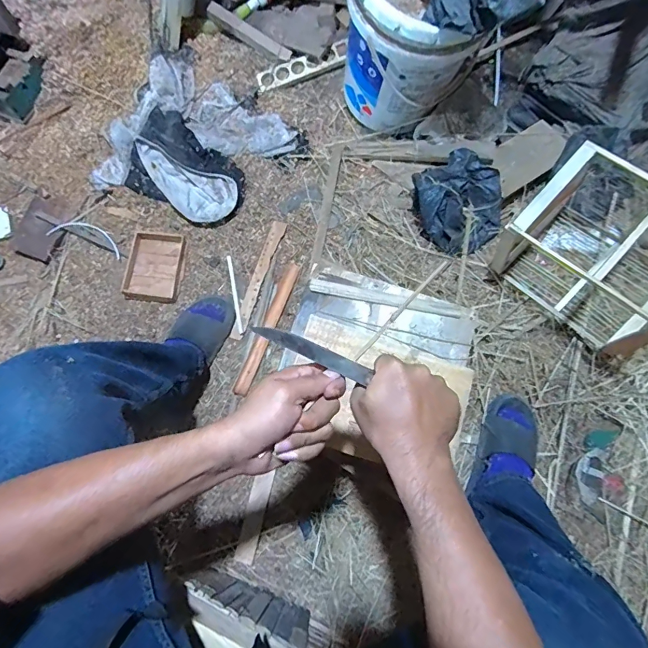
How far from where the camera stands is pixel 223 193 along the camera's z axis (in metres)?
0.993

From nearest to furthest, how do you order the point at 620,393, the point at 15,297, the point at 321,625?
the point at 321,625 < the point at 620,393 < the point at 15,297

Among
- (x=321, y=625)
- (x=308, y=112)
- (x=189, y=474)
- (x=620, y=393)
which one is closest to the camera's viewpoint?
(x=189, y=474)

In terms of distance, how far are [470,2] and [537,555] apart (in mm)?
865

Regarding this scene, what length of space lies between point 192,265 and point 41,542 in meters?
0.766

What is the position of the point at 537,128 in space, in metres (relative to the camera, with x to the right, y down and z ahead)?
(0.543, -0.495, 1.040)

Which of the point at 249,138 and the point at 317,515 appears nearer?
the point at 317,515

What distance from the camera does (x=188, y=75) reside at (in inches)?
42.02

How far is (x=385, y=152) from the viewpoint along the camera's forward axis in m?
1.067

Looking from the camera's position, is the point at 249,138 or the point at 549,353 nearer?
the point at 549,353

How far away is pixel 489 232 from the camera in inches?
39.01

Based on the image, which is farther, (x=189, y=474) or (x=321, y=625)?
(x=321, y=625)

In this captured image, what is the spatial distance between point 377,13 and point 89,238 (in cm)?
81.0

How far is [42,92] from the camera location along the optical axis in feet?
3.416

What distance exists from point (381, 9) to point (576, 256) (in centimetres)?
66.6

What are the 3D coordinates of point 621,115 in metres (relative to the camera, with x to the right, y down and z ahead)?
(0.741, -0.520, 1.021)

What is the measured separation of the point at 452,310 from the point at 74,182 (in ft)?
3.172

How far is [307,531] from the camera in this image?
78.0 centimetres

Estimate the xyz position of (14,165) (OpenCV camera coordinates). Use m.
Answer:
(-0.797, -0.409, 1.057)

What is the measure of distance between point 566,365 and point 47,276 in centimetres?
121.6

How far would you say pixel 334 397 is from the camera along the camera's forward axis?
1.280 ft

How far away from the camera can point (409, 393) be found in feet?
1.240

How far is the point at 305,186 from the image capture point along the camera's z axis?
102.6cm
